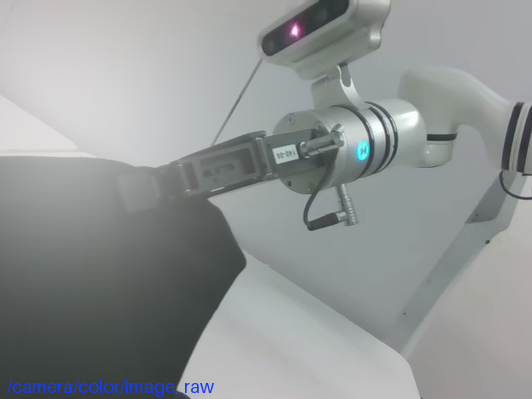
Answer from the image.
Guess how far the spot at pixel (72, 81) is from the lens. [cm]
79.2
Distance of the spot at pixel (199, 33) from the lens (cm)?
75.3
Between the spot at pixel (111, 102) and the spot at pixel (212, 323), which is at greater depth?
spot at pixel (111, 102)
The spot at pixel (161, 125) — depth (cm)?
78.3
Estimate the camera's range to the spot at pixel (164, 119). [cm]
78.1
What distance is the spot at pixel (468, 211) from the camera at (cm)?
73.7
